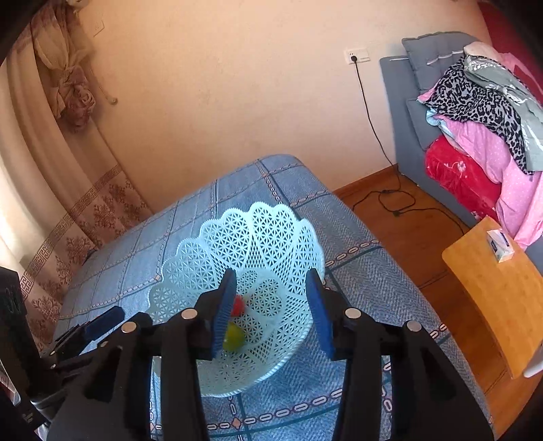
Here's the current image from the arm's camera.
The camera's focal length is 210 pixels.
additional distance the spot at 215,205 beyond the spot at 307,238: 23.8cm
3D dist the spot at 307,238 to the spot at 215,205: 28.5cm
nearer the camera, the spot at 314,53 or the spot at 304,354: the spot at 304,354
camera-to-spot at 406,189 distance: 123.2cm
